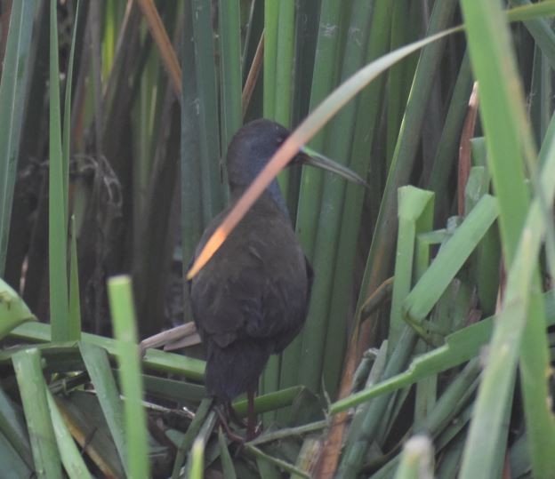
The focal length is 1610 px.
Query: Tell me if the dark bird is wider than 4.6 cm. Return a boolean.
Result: true
